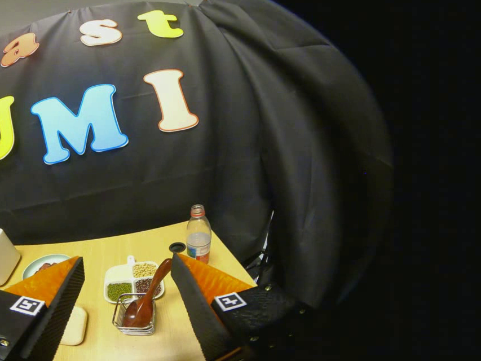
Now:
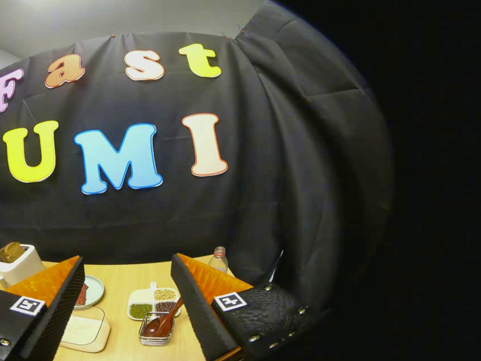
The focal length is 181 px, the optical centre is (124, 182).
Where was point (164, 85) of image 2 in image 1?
[123, 47]
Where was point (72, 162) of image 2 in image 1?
[31, 134]
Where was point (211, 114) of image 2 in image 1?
[174, 70]
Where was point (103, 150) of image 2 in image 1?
[61, 116]
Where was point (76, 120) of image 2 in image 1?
[33, 92]
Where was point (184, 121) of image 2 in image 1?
[146, 78]
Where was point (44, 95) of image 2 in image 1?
[0, 74]
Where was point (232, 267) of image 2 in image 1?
[217, 232]
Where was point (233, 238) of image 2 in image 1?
[215, 199]
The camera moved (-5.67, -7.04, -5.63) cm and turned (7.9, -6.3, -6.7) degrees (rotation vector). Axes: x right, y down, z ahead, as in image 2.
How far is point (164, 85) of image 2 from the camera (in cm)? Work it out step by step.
In image 1: (123, 47)
Lens distortion: too large to triangulate
Depth ≈ 71.9 cm
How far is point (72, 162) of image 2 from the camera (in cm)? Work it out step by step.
In image 1: (31, 134)
Lens distortion: too large to triangulate
Depth ≈ 77.9 cm
